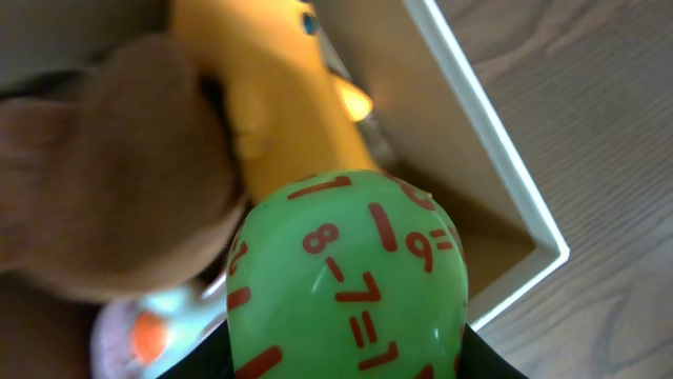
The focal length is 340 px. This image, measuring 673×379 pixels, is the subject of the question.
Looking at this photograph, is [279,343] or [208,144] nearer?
[279,343]

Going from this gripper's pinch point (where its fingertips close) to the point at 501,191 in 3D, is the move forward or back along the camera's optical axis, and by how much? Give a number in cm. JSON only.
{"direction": "forward", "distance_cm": 3.2}

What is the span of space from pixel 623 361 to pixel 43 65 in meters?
0.41

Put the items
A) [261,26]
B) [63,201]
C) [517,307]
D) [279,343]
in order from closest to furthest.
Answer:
[279,343] → [63,201] → [261,26] → [517,307]

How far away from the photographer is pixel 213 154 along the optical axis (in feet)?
0.44

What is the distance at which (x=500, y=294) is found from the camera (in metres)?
0.12

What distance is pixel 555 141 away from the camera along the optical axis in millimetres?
233

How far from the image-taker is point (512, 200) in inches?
4.84

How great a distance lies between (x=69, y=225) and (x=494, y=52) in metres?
0.25

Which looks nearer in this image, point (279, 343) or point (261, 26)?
point (279, 343)

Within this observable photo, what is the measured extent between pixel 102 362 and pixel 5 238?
5.9 cm

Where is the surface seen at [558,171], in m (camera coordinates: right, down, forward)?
(0.152, -0.013, 0.234)

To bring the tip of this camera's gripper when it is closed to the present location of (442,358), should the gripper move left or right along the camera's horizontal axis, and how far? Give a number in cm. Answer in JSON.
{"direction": "right", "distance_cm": 2.0}

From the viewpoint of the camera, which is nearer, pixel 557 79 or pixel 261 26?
pixel 261 26

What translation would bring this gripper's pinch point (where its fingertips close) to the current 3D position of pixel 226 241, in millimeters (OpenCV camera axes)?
(-48, -11, 53)

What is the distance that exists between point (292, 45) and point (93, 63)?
119 mm

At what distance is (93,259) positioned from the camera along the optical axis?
120 millimetres

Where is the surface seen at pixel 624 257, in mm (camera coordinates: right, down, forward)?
(205, 49, 243)

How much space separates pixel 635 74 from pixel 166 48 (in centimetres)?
30.5

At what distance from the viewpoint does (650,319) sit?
24.7 centimetres

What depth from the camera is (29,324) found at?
0.12 m

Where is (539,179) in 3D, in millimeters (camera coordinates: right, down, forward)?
(137, -7, 232)

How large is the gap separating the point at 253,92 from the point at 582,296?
255mm

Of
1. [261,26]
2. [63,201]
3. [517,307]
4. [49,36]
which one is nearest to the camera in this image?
[63,201]

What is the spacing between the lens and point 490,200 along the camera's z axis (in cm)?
13.8

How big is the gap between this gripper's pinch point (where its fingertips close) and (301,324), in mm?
36

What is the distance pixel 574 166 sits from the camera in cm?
23.6
